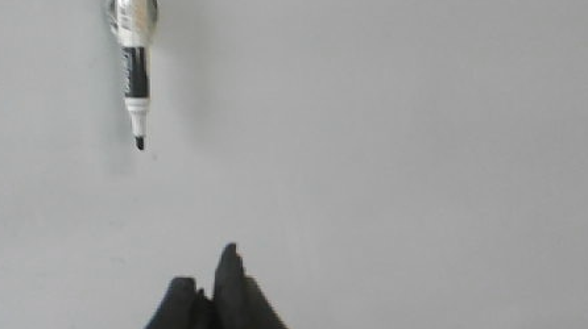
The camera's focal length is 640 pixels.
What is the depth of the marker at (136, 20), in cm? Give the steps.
Actual size ≈ 2.3 cm
Edges: (114, 20), (154, 20)
Size in pixels = 154 − 114 = 40 px
Depth = focal length × actual size / size in pixels = 640 × 2.3 / 40 = 36.8 cm
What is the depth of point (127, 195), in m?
0.404
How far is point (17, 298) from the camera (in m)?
0.406
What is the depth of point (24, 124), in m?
0.382
